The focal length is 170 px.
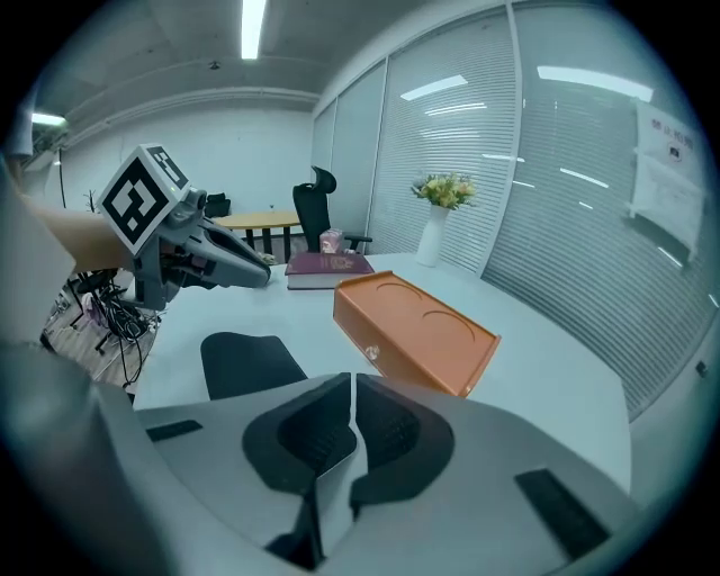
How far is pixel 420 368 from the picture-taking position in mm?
171

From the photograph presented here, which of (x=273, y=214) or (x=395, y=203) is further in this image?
(x=273, y=214)

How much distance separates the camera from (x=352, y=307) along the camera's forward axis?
0.259 meters

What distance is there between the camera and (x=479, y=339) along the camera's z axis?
208mm

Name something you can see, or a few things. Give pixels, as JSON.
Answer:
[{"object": "mat", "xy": [249, 363]}]

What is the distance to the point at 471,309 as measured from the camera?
407 mm

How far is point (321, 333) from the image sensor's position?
290 millimetres

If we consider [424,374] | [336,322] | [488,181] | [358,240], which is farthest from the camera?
[358,240]

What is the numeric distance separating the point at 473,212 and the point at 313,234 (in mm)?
961

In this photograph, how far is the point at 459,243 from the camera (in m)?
0.842

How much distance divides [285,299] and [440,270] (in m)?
0.574

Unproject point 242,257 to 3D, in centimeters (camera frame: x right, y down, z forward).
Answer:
(-13.3, -3.8, 17.4)

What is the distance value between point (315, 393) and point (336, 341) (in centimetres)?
20.5

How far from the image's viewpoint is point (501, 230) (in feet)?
2.092

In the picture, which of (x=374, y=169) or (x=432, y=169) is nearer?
(x=432, y=169)

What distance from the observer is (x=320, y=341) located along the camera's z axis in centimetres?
27.3

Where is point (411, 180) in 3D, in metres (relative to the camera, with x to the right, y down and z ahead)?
(0.374, -0.752, 1.021)

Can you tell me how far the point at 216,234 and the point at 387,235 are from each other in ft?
4.313
